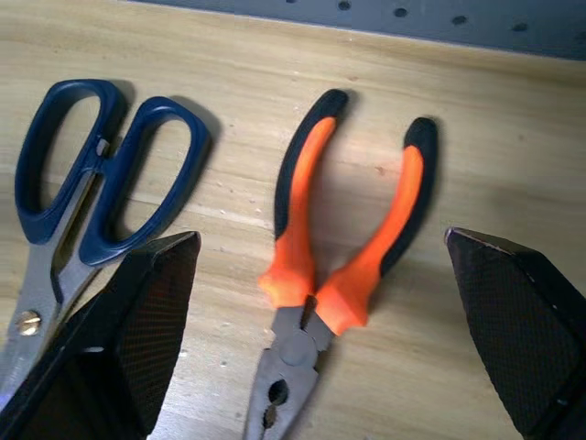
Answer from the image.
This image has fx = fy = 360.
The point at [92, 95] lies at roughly 176 mm from the camera.
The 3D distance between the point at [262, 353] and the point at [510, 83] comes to 155 mm.
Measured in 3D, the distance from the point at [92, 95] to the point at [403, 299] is 171 mm.
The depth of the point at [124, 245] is 152 mm.
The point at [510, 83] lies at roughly 156 mm from the camera.
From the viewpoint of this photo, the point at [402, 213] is 142 mm away.
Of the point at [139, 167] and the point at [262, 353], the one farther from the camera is the point at [139, 167].
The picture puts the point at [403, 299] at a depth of 140 mm.
